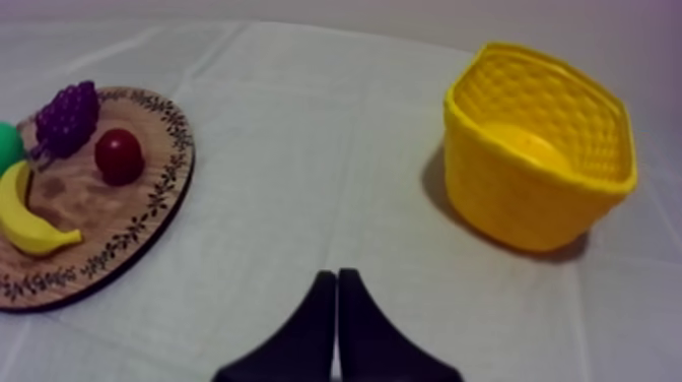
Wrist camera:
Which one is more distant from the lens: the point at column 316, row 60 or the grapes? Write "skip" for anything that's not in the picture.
the point at column 316, row 60
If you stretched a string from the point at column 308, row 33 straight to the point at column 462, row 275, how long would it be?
45.1 cm
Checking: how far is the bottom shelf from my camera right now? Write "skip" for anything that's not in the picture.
skip
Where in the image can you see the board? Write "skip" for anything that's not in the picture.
column 167, row 183
